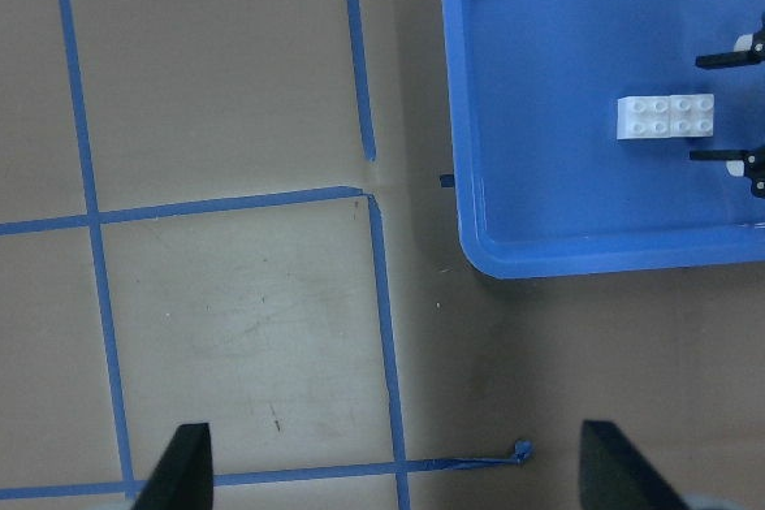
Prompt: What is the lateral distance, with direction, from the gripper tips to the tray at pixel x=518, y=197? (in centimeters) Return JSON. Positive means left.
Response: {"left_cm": -12}

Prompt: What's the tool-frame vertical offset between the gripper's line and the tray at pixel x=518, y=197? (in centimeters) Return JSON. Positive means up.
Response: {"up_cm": 3}

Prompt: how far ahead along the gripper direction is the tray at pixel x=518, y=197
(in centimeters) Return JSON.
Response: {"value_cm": 34}

